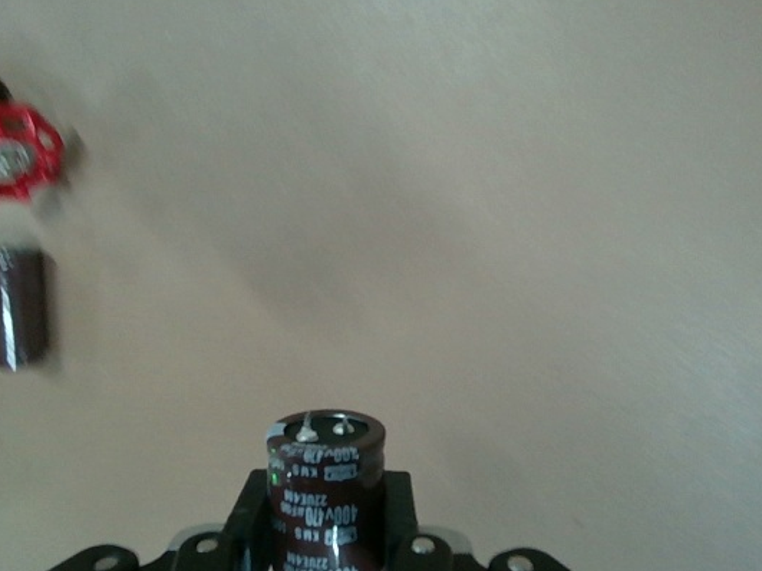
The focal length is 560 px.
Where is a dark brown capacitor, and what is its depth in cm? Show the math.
Pixel: (326, 537)
Edges: (273, 517), (384, 516)
Apparent size = √((384 - 273)² + (517 - 516)²) = 111 px
Real size ≈ 2.7 cm
Distance = focal length · real size / apparent size = 560 · 2.7 / 111 = 13.6 cm
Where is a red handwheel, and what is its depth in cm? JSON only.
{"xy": [0, 152], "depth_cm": 24.6}
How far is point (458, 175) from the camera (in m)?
0.23
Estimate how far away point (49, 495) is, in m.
0.34
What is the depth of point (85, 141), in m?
0.27
